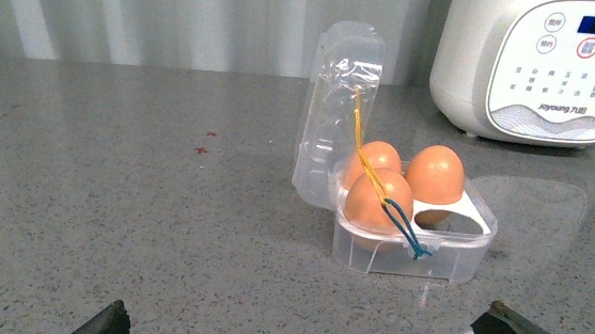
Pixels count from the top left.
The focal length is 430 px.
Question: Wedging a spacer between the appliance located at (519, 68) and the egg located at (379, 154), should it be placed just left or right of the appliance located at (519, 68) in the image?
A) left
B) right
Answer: A) left

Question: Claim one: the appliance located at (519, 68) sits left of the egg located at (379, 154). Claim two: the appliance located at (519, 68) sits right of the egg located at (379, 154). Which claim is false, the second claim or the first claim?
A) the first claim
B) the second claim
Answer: A) the first claim

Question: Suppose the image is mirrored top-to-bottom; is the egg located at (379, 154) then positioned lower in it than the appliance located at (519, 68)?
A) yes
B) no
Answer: B) no

